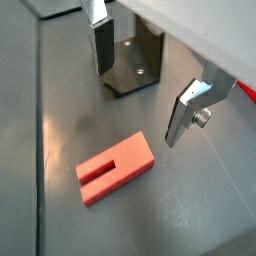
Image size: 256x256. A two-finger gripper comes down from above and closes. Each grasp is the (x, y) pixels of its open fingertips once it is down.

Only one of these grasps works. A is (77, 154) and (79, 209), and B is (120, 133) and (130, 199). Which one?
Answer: B

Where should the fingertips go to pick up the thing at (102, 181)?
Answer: [[108, 145], [125, 195]]

